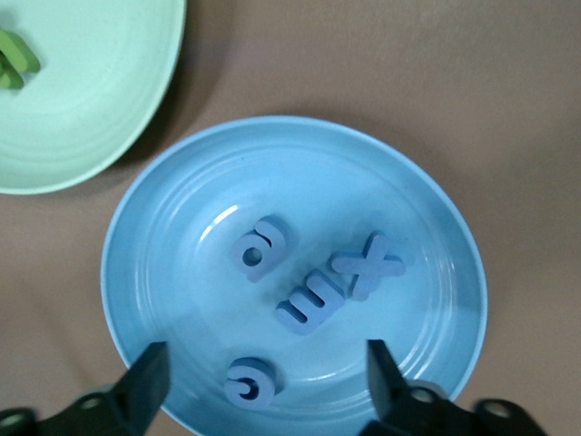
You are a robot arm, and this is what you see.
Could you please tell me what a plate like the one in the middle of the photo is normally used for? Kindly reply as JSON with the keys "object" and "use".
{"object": "plate", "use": "serving or holding food"}
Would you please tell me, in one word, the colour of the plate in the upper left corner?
Green
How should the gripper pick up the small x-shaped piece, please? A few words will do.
Pinch it gently from opposite sides
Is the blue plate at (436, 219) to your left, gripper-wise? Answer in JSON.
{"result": false}
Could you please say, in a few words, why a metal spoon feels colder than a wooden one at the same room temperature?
Metal conducts heat away faster
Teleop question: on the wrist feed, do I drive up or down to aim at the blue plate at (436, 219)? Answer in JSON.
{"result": "up"}
